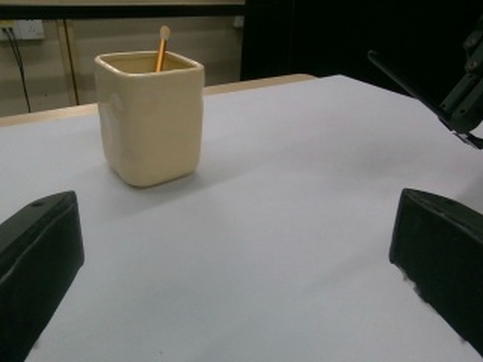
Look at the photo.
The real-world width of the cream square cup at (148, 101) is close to 9.6 centimetres.
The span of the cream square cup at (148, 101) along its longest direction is 13.5 centimetres.
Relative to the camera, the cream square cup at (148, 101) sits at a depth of 26.6 centimetres.
